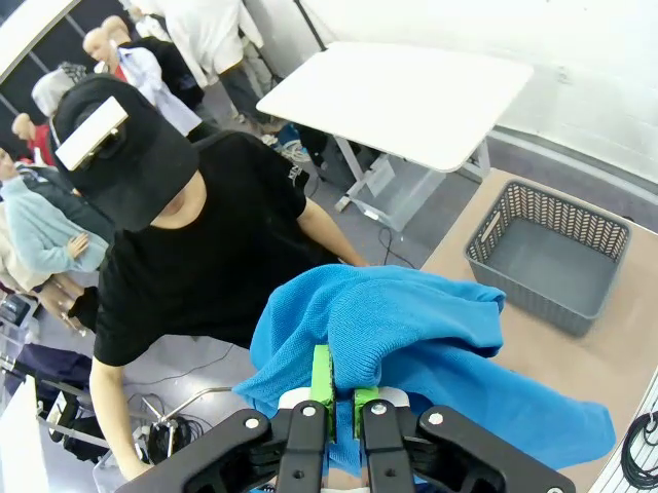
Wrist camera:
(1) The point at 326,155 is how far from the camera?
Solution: Its depth is about 7.6 feet.
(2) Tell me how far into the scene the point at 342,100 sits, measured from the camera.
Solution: The depth is 4.7 feet.
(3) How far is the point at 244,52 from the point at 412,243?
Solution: Around 7.1 feet, point to point.
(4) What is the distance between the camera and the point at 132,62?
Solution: About 5.5 feet from the camera.
